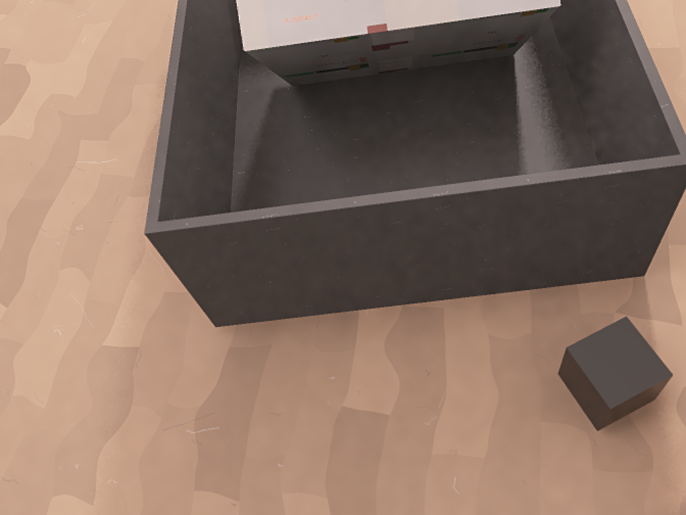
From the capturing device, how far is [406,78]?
560 mm

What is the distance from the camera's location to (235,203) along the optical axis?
1.692 ft

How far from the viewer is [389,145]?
0.522 metres

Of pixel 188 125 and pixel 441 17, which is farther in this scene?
pixel 188 125

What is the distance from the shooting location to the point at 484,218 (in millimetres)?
363

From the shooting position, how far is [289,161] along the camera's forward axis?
1.739ft

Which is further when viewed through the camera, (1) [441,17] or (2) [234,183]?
(2) [234,183]

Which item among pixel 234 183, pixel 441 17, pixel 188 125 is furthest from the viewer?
pixel 234 183

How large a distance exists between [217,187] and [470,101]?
0.219 meters

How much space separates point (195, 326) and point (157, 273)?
5.9 cm

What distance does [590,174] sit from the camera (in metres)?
0.336

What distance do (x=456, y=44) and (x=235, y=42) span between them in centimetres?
22.5

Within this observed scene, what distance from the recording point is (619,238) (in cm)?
38.8

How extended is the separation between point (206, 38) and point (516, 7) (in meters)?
0.242

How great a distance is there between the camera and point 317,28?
0.402m

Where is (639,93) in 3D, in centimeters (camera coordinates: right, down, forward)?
(17.9, -9.9, 38.1)

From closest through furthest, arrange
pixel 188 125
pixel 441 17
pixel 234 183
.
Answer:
1. pixel 441 17
2. pixel 188 125
3. pixel 234 183

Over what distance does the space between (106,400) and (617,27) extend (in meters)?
0.418

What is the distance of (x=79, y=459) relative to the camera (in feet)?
1.405

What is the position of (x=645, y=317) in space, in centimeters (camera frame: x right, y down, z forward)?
(19.9, 3.9, 41.4)

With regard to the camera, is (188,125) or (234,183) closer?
(188,125)

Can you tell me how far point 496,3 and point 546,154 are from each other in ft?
0.469

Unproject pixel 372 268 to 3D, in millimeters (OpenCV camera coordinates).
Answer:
(18, 7, 404)
